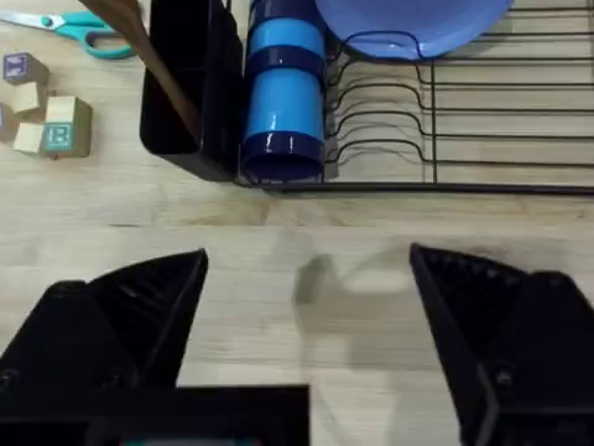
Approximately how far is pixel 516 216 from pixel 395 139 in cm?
13.9

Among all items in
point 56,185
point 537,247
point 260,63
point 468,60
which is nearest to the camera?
point 260,63

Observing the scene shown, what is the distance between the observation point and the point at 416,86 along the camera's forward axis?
1.532 ft

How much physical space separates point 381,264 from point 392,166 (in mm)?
100

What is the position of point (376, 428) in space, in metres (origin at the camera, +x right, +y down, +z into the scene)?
(0.073, 0.189, 0.419)

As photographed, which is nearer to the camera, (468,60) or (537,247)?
(537,247)

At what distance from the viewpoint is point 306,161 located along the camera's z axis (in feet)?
1.395

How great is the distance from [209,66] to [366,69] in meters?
0.189

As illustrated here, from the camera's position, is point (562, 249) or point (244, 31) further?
point (244, 31)

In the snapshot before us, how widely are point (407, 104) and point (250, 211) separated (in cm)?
19.6

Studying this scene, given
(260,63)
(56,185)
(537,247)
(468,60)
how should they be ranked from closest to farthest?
(260,63)
(537,247)
(468,60)
(56,185)

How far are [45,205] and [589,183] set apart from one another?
558 millimetres

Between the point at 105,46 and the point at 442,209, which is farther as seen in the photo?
the point at 105,46

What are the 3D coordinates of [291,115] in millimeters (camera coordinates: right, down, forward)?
(-5, -91, 381)

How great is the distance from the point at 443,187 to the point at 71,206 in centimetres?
38.8

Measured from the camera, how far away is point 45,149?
47.2cm

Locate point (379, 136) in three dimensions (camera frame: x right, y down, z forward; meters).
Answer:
(0.084, -0.088, 0.462)

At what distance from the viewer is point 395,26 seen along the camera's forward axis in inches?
17.06

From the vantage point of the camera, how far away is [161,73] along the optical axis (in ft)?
1.174

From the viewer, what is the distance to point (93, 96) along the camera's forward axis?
510mm

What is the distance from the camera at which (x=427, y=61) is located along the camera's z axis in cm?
47.0

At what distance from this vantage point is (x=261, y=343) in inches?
17.44

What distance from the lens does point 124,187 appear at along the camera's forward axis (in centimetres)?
48.7
